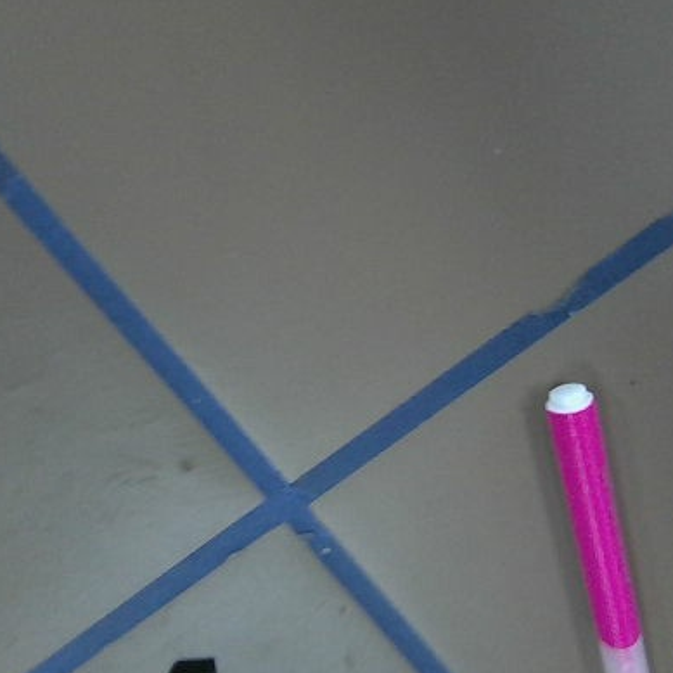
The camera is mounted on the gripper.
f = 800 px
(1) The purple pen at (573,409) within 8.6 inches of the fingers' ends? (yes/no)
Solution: Yes
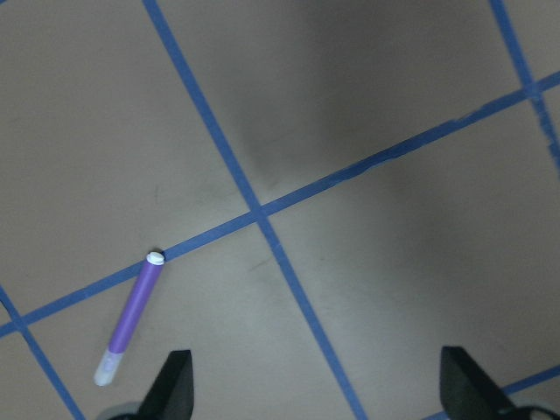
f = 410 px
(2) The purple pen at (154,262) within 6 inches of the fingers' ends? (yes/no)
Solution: No
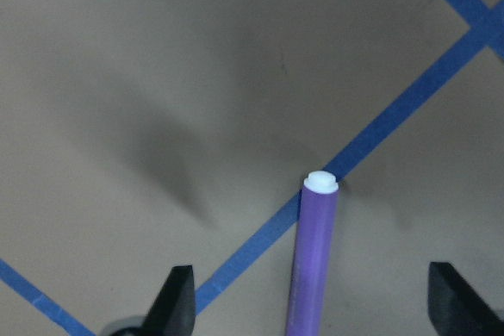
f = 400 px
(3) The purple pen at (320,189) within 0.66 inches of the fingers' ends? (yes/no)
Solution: No
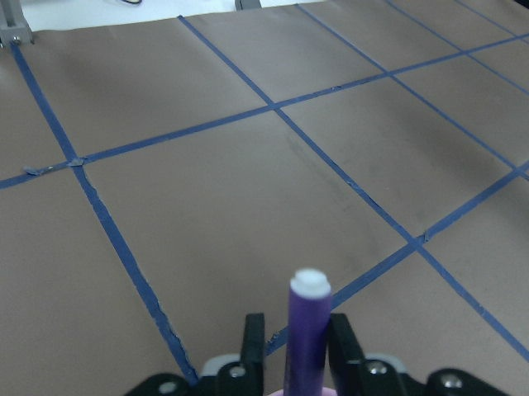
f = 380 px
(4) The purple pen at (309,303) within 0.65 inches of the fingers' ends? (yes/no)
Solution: No
